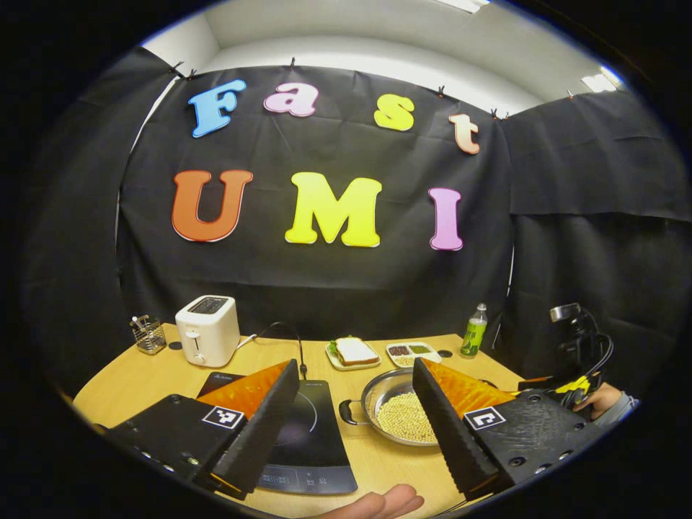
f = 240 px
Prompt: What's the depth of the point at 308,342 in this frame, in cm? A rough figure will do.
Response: Roughly 70 centimeters from the viewpoint.

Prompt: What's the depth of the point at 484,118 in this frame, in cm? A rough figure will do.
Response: Roughly 82 centimeters from the viewpoint.

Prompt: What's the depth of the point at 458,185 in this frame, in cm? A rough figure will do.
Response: Roughly 82 centimeters from the viewpoint.

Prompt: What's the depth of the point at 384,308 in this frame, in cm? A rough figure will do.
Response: Roughly 82 centimeters from the viewpoint.

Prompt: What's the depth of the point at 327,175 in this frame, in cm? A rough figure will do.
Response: Roughly 77 centimeters from the viewpoint.

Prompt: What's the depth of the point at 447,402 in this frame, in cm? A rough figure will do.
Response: Roughly 8 centimeters from the viewpoint.

